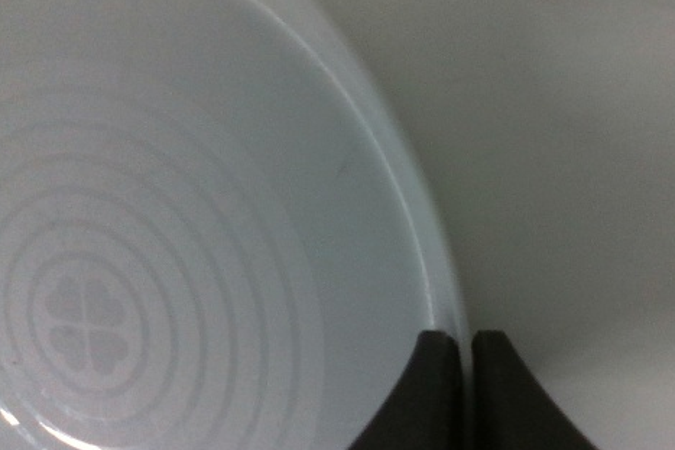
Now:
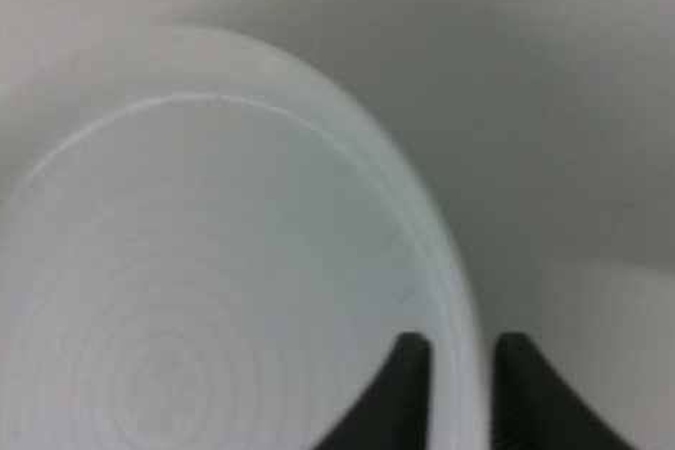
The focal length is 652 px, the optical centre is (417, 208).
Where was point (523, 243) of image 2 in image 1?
[497, 84]
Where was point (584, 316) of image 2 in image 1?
[594, 181]
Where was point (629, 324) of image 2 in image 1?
[660, 187]
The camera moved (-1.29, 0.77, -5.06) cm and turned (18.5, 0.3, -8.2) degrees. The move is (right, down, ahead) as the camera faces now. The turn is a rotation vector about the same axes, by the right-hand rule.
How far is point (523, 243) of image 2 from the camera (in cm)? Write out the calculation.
In image 1: (497, 84)
Lens distortion: small
Corrected for the turn = (497, 84) rotated by (-18.5, -0.3, 8.2) degrees = (495, 308)
Parallax in y = 308 - 243 = 65 px
Pixels from centre = 308 - 208 = 100 px
Depth = (focal length * move down - pixels from centre * move ahead) / parallax = (652 * 0.77 - 100 * (-5.06)) / 65 = (502.04 - (-506)) / 65 = 1008.04 / 65 = 15.5 cm
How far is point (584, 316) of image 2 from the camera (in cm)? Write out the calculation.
In image 1: (594, 181)
Lens distortion: small
Corrected for the turn = (594, 181) rotated by (-18.5, -0.3, 8.2) degrees = (585, 423)
Parallax in y = 423 - 316 = 107 px
Pixels from centre = 423 - 208 = 215 px
Depth = (focal length * move down - pixels from centre * move ahead) / parallax = (652 * 0.77 - 215 * (-5.06)) / 107 = (502.04 - (-1087.9)) / 107 = 1589.94 / 107 = 14.9 cm
